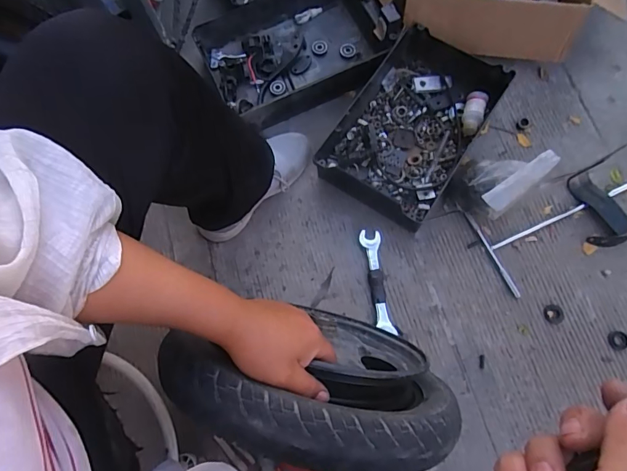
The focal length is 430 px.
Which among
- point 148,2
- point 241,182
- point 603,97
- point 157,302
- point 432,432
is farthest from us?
point 603,97

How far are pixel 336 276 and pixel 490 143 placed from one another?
0.382 meters

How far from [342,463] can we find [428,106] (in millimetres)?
664

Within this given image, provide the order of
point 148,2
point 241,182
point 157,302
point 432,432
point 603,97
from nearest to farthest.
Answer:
point 157,302, point 432,432, point 241,182, point 148,2, point 603,97

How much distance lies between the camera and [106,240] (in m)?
0.317

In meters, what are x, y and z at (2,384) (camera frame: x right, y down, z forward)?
(-0.145, 0.069, 0.201)

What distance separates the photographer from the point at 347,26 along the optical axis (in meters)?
0.905

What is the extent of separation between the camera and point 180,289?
34.6 centimetres

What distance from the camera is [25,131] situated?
11.81 inches

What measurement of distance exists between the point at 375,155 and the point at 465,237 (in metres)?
0.214

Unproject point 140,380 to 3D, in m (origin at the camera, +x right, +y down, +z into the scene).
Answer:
(-0.251, 0.209, 0.625)

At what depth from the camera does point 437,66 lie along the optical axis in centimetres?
82.5

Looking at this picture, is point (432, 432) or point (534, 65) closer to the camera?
point (432, 432)

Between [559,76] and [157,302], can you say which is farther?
[559,76]

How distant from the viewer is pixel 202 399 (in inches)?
15.15

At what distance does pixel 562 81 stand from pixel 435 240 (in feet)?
1.381

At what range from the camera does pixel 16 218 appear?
27.8cm

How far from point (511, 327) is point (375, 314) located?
22.5 centimetres

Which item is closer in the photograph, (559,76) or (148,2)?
(148,2)

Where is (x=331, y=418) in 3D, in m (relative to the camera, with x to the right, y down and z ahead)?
(0.015, 0.153, 0.363)

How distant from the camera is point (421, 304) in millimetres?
727

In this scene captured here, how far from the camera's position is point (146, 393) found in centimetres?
61.7

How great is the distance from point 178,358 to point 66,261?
0.177m
